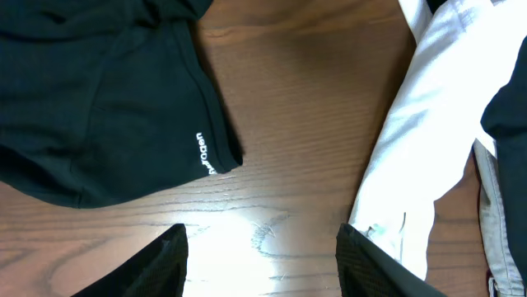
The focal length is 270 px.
<question>After flipping this image so top swaps with bottom, is the black fabric at (504, 120) on the left or right? Answer in JSON.</question>
<answer>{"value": "right"}</answer>
<question>Pulling the black garment at (116, 133) toward the side edge of the photo it's farthest from: left or right? Answer in JSON.</question>
<answer>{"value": "right"}</answer>
